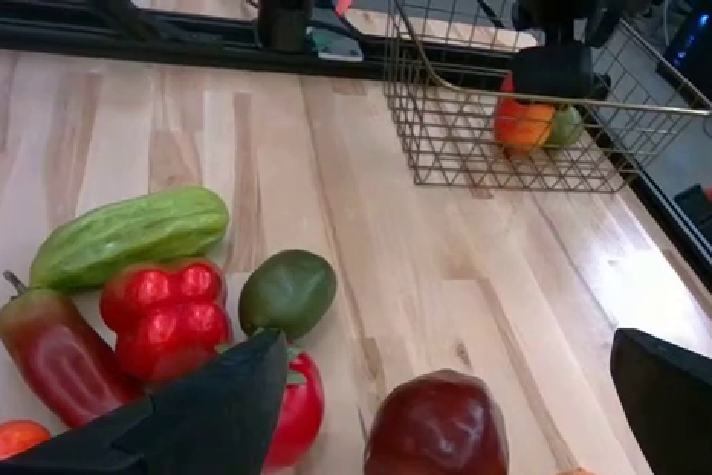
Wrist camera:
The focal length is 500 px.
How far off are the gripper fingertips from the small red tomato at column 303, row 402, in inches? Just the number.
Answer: 6.1
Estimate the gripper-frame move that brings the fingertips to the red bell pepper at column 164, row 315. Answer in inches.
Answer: left 5.4, down 2.0 and forward 5.0
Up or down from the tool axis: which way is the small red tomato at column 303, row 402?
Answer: down
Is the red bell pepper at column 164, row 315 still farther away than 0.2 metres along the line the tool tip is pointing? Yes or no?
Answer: No.
